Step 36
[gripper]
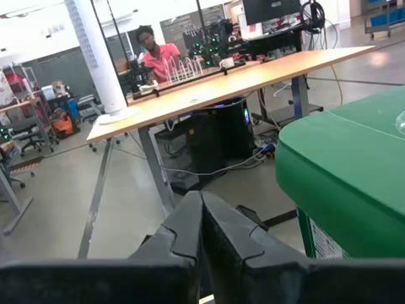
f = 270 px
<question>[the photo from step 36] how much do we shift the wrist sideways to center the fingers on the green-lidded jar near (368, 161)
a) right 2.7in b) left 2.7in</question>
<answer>a</answer>
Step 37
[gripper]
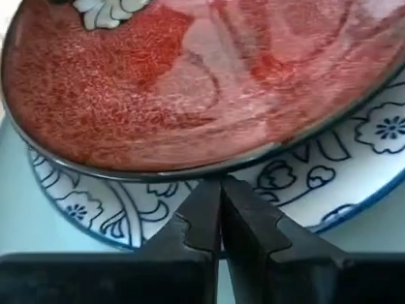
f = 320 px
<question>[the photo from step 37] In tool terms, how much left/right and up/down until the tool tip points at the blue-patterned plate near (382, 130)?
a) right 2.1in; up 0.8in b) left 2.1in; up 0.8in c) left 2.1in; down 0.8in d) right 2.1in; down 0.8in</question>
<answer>a</answer>
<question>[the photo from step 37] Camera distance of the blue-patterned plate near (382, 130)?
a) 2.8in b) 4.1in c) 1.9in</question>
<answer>b</answer>
